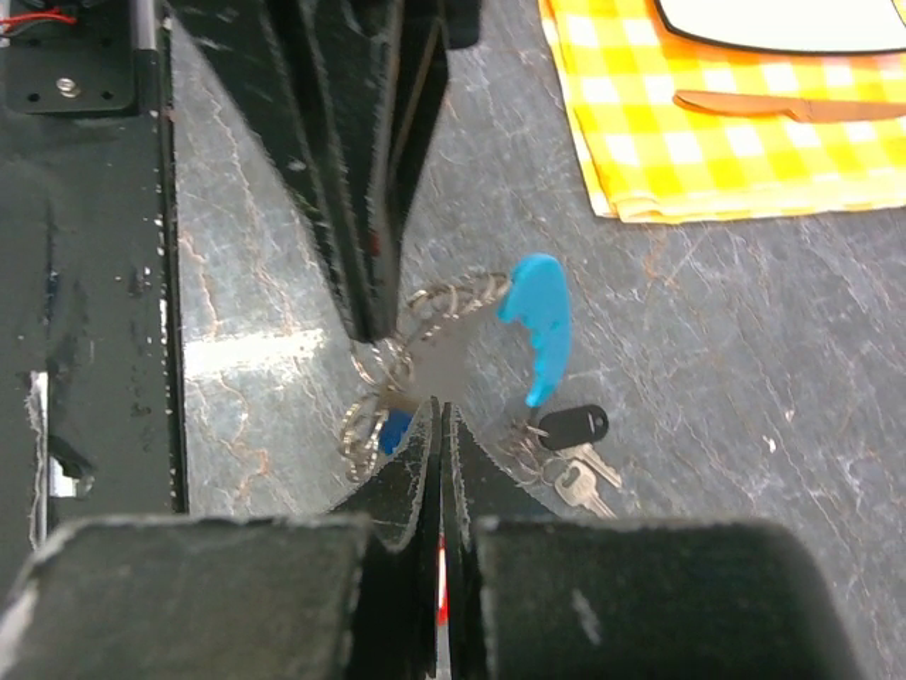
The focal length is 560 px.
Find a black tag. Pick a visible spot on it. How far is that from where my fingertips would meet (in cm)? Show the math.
Where the fingertips would meet: at (443, 419), depth ≈ 14.9 cm
Black tag: at (576, 425), depth ≈ 33.2 cm
Forward = object depth - fingertip depth = 33.2 - 14.9 = 18.3 cm
Right of the fingertips ≈ 7.8 cm
Down from the fingertips ≈ 3.0 cm
Total distance = √(forward² + right² + down²) = √(18.3² + 7.8² + 3.0²) = 20.1 cm
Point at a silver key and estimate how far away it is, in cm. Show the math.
Location: (583, 452)
Opposite edges: (570, 447), (621, 476)
Apparent size = √((621 - 570)² + (476 - 447)²) = 59 px
Physical size ≈ 3.5 cm
Depth = focal length × physical size / apparent size = 560 × 3.5 / 59 = 33.2 cm
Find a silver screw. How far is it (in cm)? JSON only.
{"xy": [67, 85], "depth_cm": 33.2}
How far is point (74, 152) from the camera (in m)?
0.329
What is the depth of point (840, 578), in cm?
33.2
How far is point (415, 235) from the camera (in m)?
0.351
